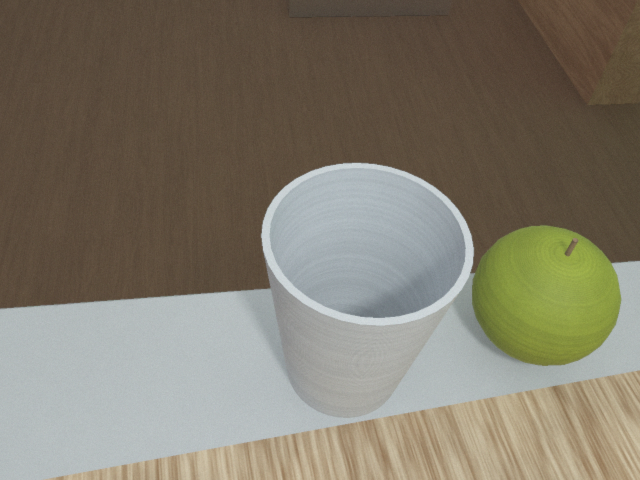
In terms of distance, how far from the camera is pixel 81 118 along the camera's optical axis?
1690 millimetres

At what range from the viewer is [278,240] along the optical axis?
25.6 cm

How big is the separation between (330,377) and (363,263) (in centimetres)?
6.5

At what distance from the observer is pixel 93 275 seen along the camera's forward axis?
1.359 metres

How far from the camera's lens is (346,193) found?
0.894ft

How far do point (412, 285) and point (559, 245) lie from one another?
71 millimetres

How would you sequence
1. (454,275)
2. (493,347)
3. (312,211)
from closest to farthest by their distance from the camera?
(454,275), (312,211), (493,347)

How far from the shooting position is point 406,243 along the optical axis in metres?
0.281

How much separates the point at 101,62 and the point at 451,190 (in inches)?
43.07

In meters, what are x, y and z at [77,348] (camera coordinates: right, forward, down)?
(-0.121, 0.311, 0.054)

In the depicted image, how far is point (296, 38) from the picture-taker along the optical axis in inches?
79.32

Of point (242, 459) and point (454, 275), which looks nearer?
point (454, 275)

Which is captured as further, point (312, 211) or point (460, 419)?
point (460, 419)

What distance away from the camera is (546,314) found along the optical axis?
280 mm

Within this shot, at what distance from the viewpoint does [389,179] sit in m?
0.266

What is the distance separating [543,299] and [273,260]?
0.424ft

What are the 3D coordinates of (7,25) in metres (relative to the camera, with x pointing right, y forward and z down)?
(-0.973, 1.950, -0.668)
